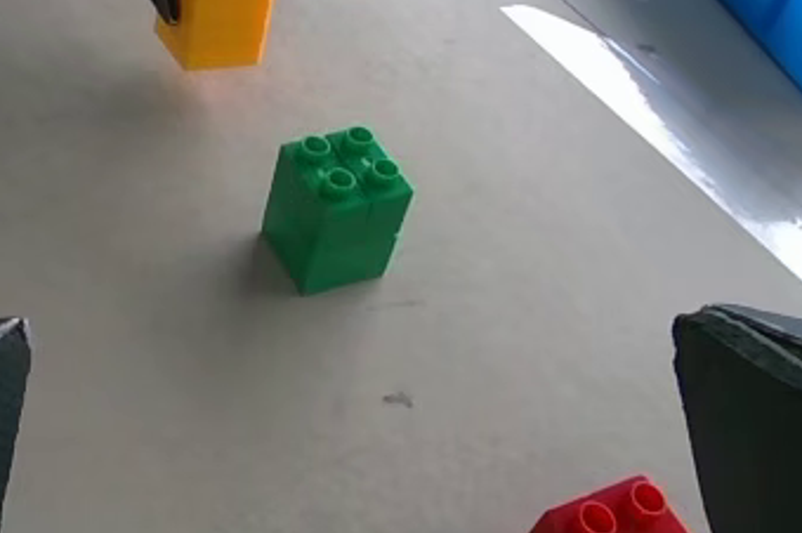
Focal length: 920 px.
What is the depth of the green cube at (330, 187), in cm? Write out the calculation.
Real span ~ 4.6 cm
Edges: (317, 136), (355, 282)
Apparent span = sqrt((355 - 317)**2 + (282 - 136)**2) = 151 px
Depth = focal length * real span / apparent span = 920 * 4.6 / 151 = 28.0 cm
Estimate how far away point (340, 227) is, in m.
0.265
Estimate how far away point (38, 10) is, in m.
0.358
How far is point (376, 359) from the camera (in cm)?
26.8
